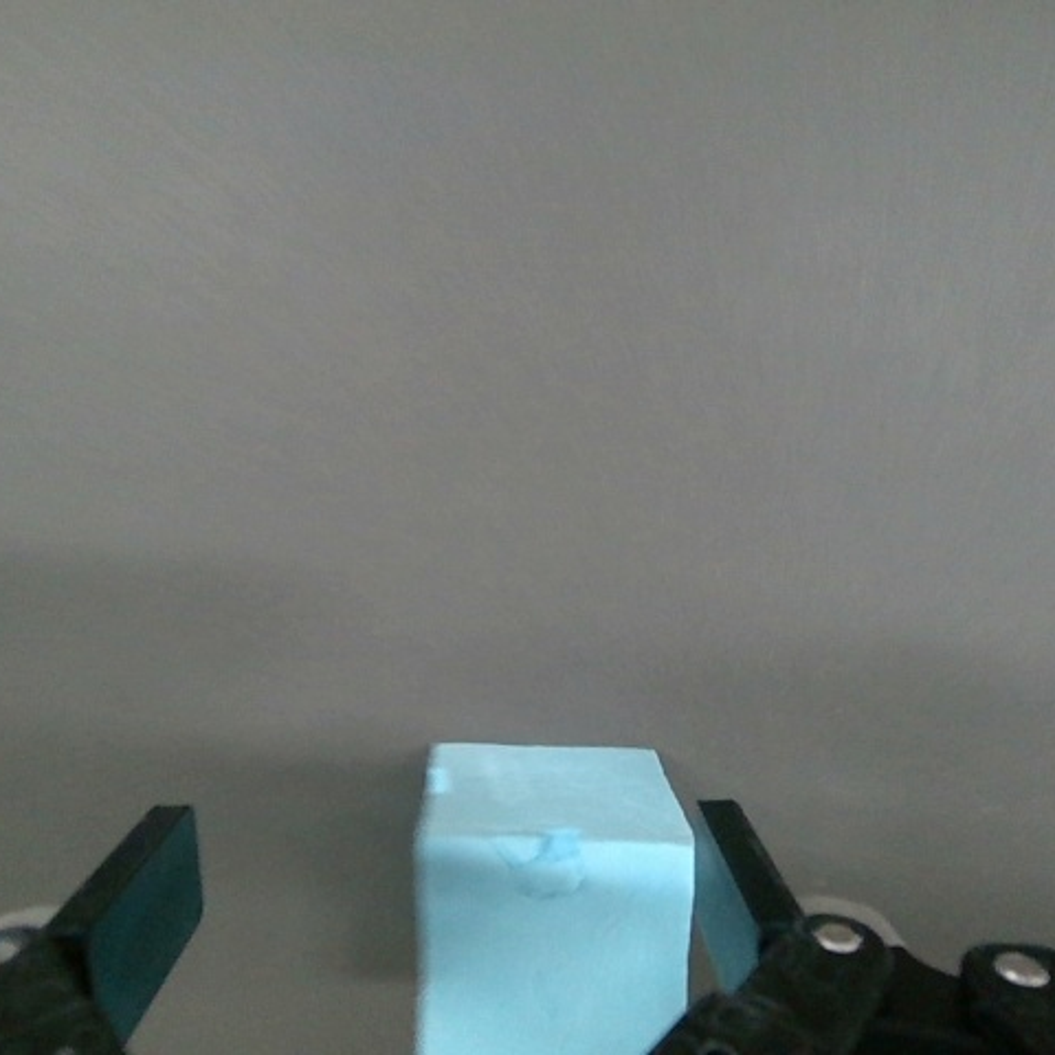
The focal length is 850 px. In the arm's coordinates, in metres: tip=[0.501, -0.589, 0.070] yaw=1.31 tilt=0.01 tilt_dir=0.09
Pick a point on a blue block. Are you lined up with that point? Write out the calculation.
Blue block: pixel (552, 913)
Spot straight below the gripper: (458, 794)
Error right in the image ~ 0.020 m
Error up in the image ~ -0.022 m
Image right, in the arm's axes = (cos(yaw), sin(yaw)) = (cos(1.31), sin(1.31)) = (0.258, 0.966)
Image up, in the arm's axes = (-sin(yaw), cos(yaw)) = (-0.966, 0.258)
Move = error right * image right + error up * image up = 0.020 * (0.258, 0.966) + (-0.022) * (-0.966, 0.258) = (0.026, 0.014) m
New position = tip + move = (0.501, -0.589) + (0.026, 0.014) = (0.527, -0.575) m
Length of the move = sqrt(0.026**2 + 0.014**2) = 0.030 m
Lined up (within 0.02 m)? 0.030 >= 0.02, so no
